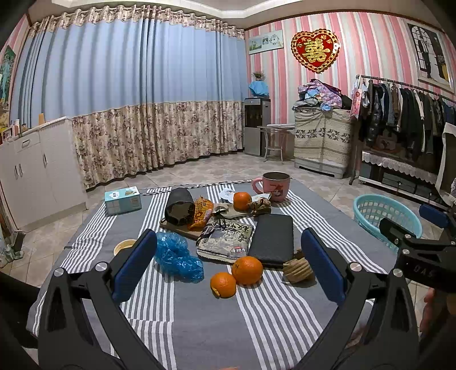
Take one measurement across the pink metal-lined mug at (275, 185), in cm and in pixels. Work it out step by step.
Real size ≈ 10.0 cm
Endpoints: (255, 179), (288, 190)
Size in the image = sqrt((288 - 255)^2 + (190 - 179)^2) = 35 px
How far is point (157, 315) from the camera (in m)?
0.173
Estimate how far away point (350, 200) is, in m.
1.406
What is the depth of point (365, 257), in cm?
23.9
